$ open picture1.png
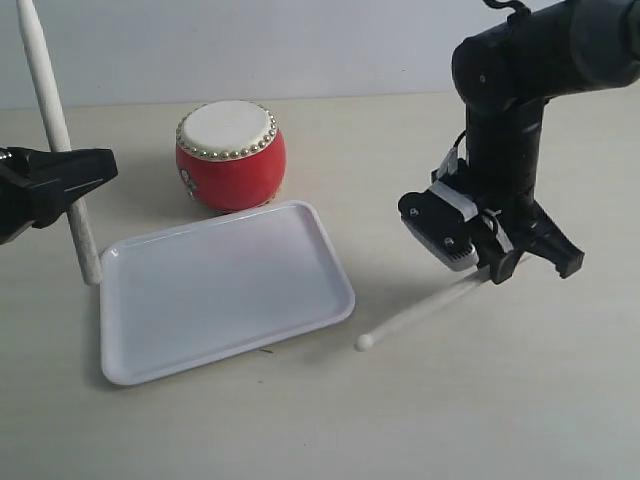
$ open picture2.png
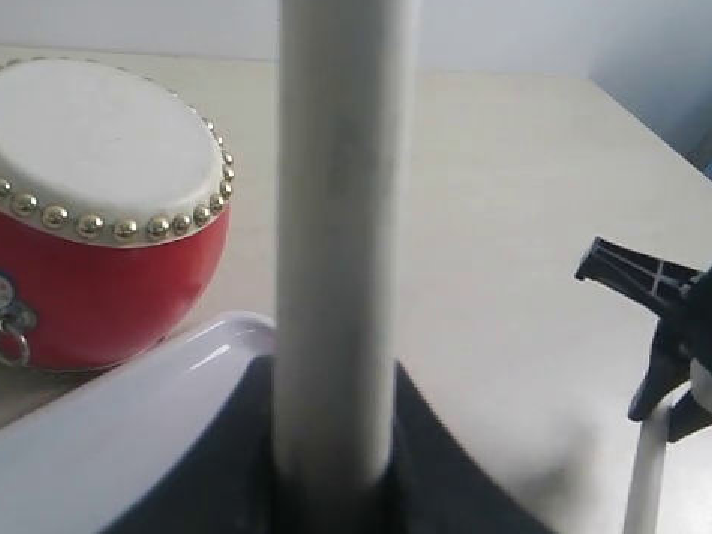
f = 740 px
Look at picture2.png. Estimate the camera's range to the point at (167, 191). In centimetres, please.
32.7 cm.
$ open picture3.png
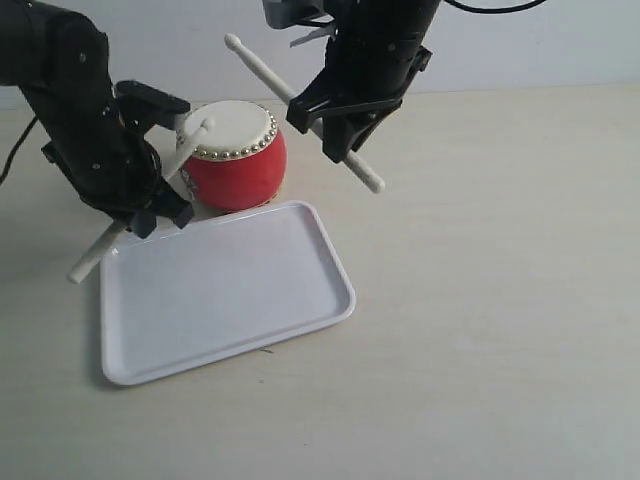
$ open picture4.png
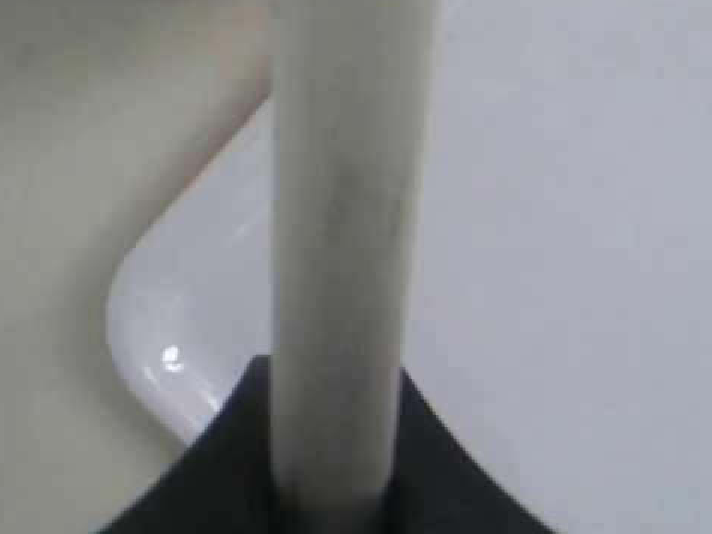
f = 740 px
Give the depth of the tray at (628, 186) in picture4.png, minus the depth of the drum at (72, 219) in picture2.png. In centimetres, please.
-11.1 cm.
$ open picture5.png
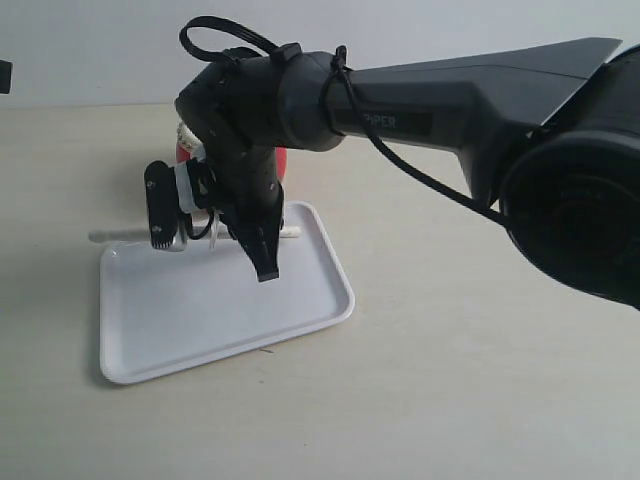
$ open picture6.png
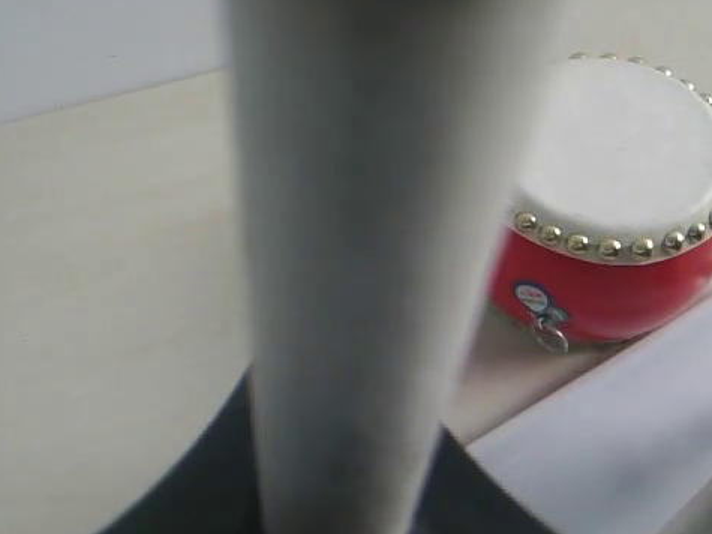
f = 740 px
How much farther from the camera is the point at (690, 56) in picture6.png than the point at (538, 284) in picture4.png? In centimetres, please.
34.9 cm.
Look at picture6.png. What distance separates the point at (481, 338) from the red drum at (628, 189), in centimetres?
12.9 cm.
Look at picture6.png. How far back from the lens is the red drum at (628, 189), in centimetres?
34.9 cm.
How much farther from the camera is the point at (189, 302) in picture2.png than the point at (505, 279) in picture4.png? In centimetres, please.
17.8 cm.
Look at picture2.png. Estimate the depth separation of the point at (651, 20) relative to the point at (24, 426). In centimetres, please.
68.9 cm.
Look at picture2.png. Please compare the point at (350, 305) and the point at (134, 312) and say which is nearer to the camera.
The point at (350, 305).
